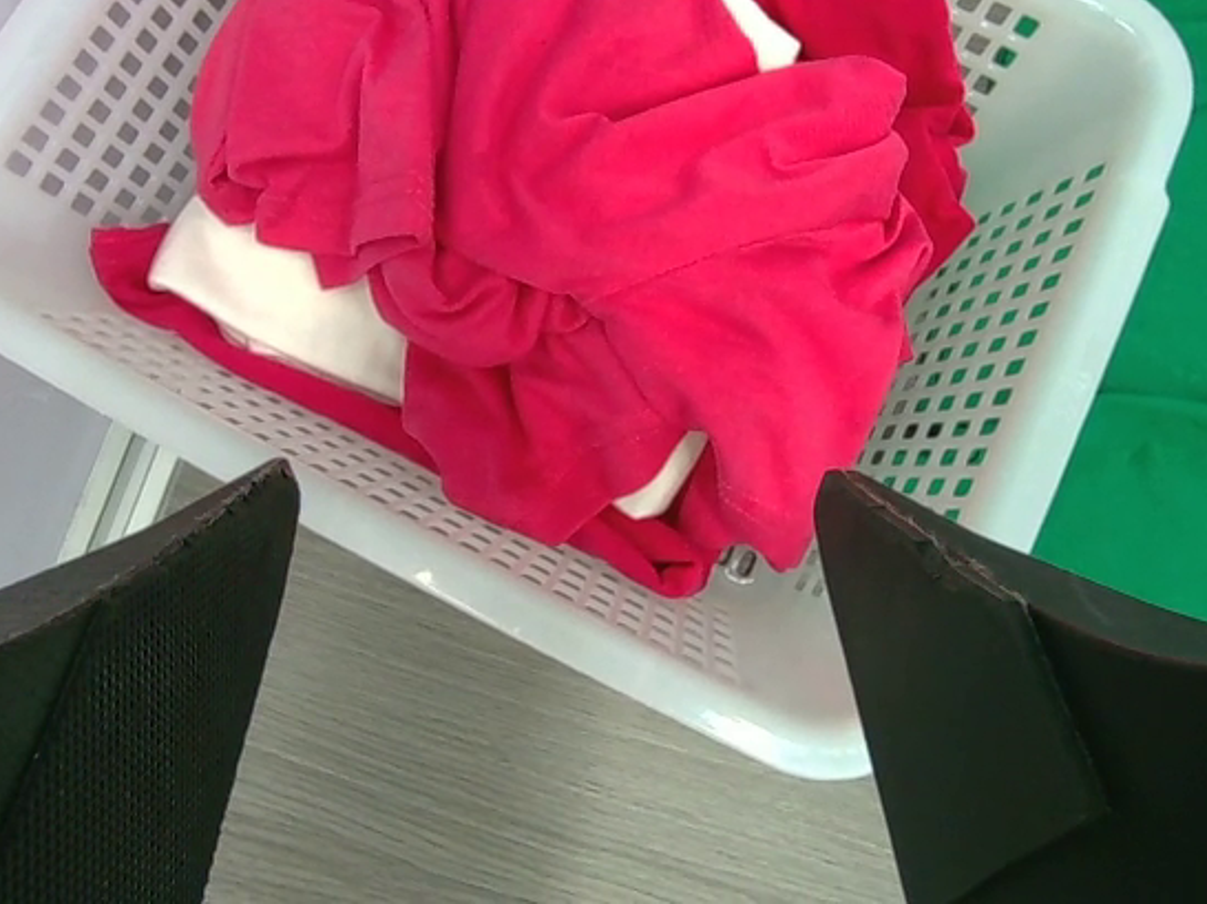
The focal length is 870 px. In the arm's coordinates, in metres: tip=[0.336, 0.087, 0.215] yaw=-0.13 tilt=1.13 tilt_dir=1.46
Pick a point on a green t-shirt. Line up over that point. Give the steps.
Green t-shirt: pixel (1172, 493)
Going straight down, the gripper lands at: (581, 544)
Error right in the picture ≈ 0.234 m
Error up in the picture ≈ 0.022 m
Picture right, in the arm's axes = (cos(yaw), sin(yaw)) = (cos(-0.13), sin(-0.13)) = (0.992, -0.130)
Picture up, in the arm's axes = (-sin(yaw), cos(yaw)) = (0.130, 0.992)
Move = error right × picture right + error up × picture up = 0.234 × (0.992, -0.130) + 0.022 × (0.130, 0.992) = (0.235, -0.009) m
Goal = tip + move = (0.336, 0.087) + (0.235, -0.009) = (0.571, 0.078) m
Distance to move = √(0.235² + (-0.009)²) = 0.235 m
Lined up already (within 0.02 m)? 0.235 ≥ 0.02, so no
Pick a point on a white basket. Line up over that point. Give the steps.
White basket: pixel (63, 142)
Going straight down, the gripper lands at: (581, 544)
Error right in the picture ≈ -0.179 m
Error up in the picture ≈ 0.134 m
Picture right, in the arm's axes = (cos(yaw), sin(yaw)) = (cos(-0.13), sin(-0.13)) = (0.992, -0.130)
Picture up, in the arm's axes = (-sin(yaw), cos(yaw)) = (0.130, 0.992)
Move = error right × picture right + error up × picture up = -0.179 × (0.992, -0.130) + 0.134 × (0.130, 0.992) = (-0.160, 0.156) m
Goal = tip + move = (0.336, 0.087) + (-0.160, 0.156) = (0.176, 0.243) m
Distance to move = √((-0.160)² + 0.156²) = 0.223 m
Lined up already (within 0.02 m)? 0.223 ≥ 0.02, so no
